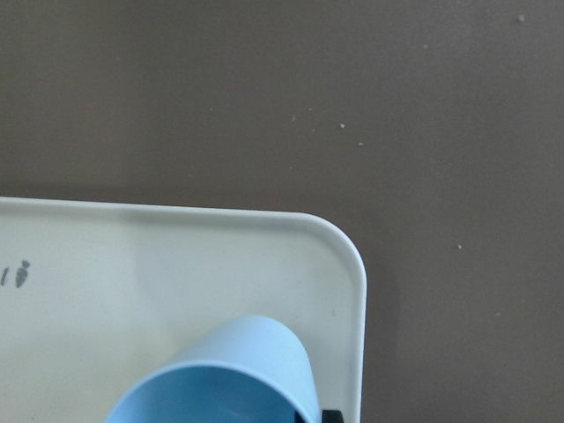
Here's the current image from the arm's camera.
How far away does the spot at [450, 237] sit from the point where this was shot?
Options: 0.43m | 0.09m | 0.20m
0.20m
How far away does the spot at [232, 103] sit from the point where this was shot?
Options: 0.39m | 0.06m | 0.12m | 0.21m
0.21m
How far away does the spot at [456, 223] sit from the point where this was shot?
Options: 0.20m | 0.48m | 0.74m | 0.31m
0.20m
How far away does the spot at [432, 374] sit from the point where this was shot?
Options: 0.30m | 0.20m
0.20m
